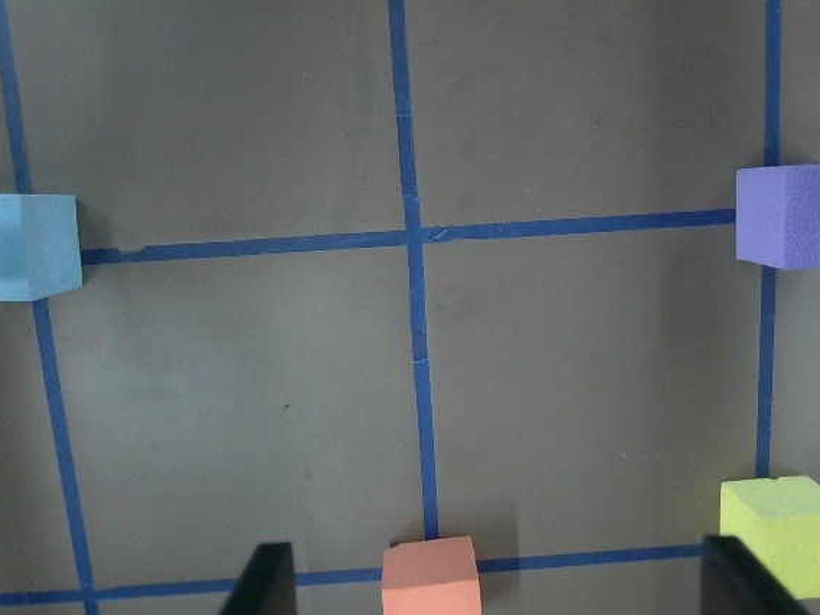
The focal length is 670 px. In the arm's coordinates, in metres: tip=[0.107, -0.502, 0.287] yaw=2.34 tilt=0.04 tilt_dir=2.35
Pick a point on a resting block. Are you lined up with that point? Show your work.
Resting block: pixel (789, 520)
Going straight down, the gripper lands at: (447, 350)
Gap right in the image ≈ 0.210 m
Gap up in the image ≈ -0.104 m
Image right, in the arm's axes = (cos(yaw), sin(yaw)) = (cos(2.34), sin(2.34)) = (-0.696, 0.718)
Image up, in the arm's axes = (-sin(yaw), cos(yaw)) = (-0.718, -0.696)
Move = gap right × image right + gap up × image up = 0.210 × (-0.696, 0.718) + (-0.104) × (-0.718, -0.696) = (-0.071, 0.223) m
Goal = tip + move = (0.107, -0.502) + (-0.071, 0.223) = (0.036, -0.279) m
Length of the move = √((-0.071)² + 0.223²) = 0.234 m
Lined up (within 0.02 m)? 0.234 ≥ 0.02, so no
